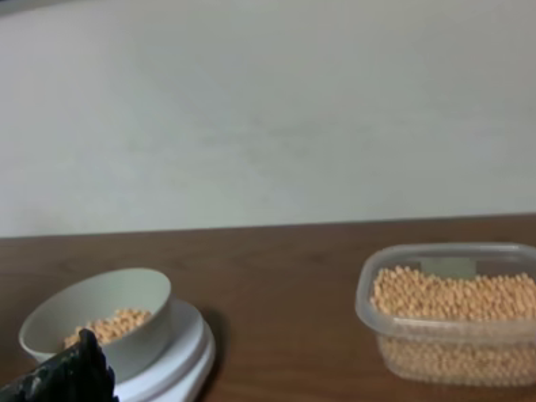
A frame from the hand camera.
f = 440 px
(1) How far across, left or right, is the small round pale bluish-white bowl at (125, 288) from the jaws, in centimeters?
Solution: 18.1 cm left
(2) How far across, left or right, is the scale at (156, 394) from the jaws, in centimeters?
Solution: 12.4 cm left
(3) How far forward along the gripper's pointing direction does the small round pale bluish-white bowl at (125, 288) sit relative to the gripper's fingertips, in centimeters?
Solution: Around 27.7 cm
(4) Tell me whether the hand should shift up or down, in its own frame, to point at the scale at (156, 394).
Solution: Down
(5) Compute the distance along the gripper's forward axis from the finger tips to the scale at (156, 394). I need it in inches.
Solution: Around 7.1 in
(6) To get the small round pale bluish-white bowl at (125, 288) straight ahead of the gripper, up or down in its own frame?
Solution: Down
